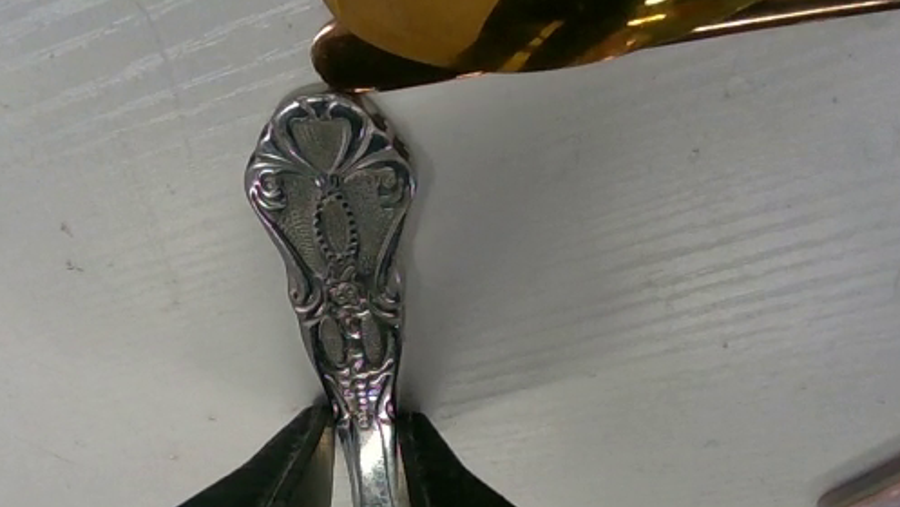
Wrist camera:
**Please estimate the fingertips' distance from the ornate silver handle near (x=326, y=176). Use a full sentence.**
Right now, the ornate silver handle near (x=326, y=176) is 60 millimeters from the gripper tips.

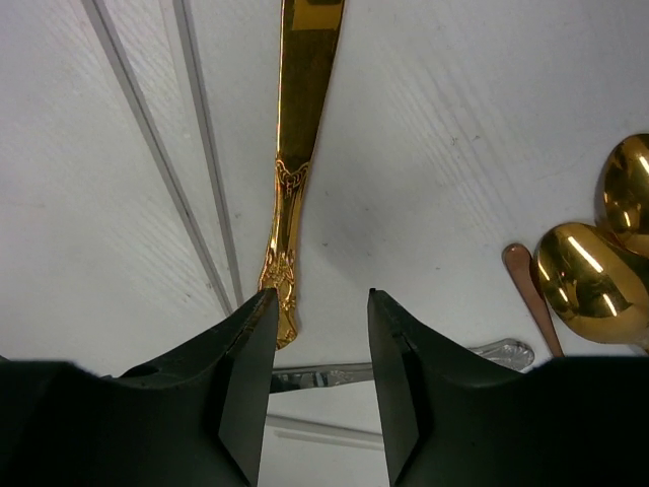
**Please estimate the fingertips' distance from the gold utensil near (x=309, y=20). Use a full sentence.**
Right now, the gold utensil near (x=309, y=20) is 94 millimeters from the gripper tips.

